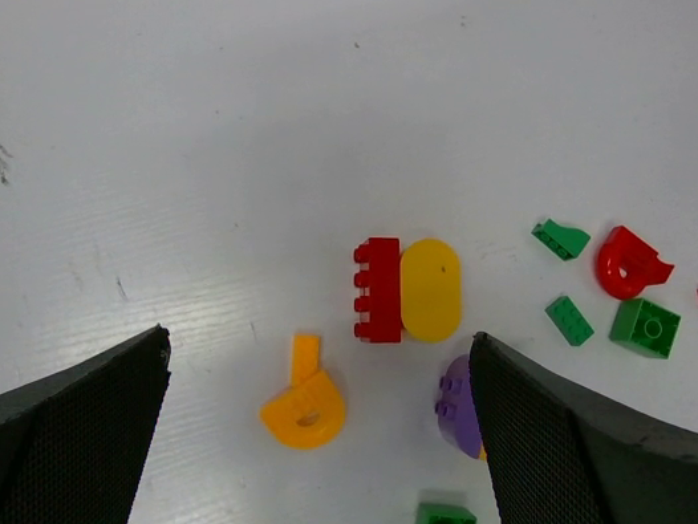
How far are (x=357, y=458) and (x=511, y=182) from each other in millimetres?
216

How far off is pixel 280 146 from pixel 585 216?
0.221m

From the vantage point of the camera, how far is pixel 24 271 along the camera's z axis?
0.311 m

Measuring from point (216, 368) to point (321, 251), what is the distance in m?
0.100

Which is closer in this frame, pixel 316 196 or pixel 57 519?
pixel 57 519

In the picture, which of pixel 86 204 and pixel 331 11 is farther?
pixel 331 11

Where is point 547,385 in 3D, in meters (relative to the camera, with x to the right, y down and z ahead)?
(0.039, 0.024, 0.101)

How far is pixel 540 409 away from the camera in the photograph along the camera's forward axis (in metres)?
0.095

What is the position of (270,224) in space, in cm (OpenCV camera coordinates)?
(-5.1, -2.4, 33.8)

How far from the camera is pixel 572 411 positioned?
0.088 metres

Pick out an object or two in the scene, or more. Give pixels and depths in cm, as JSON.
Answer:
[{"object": "red brick", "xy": [377, 289], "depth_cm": 31.4}, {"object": "table", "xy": [181, 116], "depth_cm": 33.9}]

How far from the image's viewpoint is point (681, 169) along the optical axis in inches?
15.46

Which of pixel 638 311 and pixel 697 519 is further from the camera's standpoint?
pixel 638 311

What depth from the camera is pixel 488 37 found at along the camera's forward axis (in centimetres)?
38.2

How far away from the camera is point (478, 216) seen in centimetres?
36.2

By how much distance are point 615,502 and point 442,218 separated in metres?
0.296

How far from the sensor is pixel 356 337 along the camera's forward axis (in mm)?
337

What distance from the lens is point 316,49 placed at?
1.180 ft
